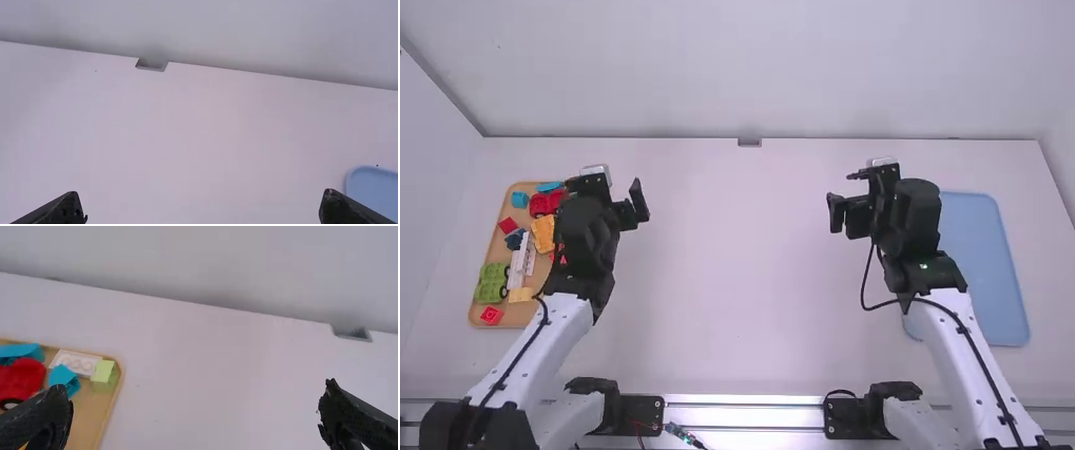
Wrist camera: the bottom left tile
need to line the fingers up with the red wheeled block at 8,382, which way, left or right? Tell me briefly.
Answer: Left!
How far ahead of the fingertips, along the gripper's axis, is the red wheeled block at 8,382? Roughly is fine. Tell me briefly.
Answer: About 173 mm along the axis.
